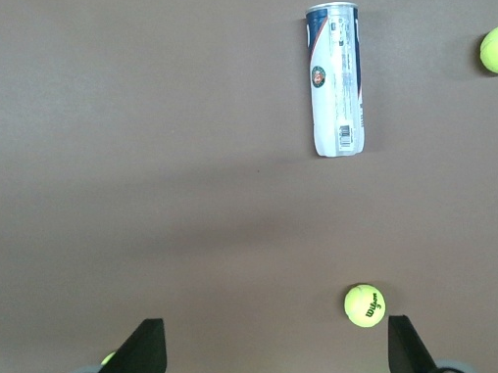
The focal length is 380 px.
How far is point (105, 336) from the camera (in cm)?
70.5
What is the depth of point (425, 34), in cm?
57.2
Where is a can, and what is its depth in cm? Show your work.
Location: (331, 22)
Edges: (331, 3), (339, 155)
Apparent size = sqrt((339 - 331)^2 + (155 - 3)^2) = 152 px
True size ≈ 20.7 cm
Distance = focal length * true size / apparent size = 380 * 20.7 / 152 = 51.8 cm
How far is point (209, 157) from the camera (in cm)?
62.3
